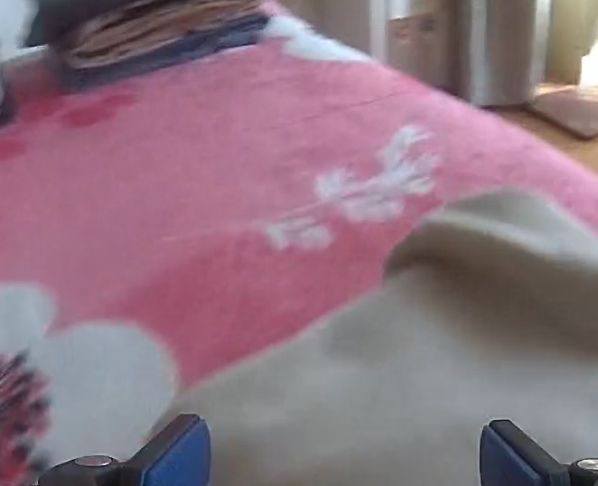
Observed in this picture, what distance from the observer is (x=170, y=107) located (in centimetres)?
60.4

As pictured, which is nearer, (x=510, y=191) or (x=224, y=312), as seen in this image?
(x=510, y=191)

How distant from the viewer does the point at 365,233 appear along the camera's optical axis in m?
0.413

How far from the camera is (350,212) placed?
1.418 ft

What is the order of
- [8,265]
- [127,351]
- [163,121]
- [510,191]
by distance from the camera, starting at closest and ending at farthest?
[510,191], [127,351], [8,265], [163,121]

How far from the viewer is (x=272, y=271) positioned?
39.2cm

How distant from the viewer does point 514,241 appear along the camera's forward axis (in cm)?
27.2

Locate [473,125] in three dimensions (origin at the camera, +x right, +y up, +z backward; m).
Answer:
(0.139, 0.095, -0.526)

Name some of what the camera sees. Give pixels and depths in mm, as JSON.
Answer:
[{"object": "beige garment", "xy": [524, 384], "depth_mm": 243}, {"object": "pink bedspread", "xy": [72, 185], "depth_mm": 502}]

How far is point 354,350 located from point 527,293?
77 mm

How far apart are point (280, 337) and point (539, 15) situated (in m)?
1.510

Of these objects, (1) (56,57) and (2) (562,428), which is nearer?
(2) (562,428)

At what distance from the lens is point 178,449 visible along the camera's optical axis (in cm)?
12.0

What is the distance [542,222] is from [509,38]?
4.942 feet

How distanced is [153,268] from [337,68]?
0.323 meters

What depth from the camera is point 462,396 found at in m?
0.239

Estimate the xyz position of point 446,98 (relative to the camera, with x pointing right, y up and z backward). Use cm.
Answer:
(12.8, 12.7, -57.7)

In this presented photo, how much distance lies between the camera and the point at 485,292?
0.274 metres
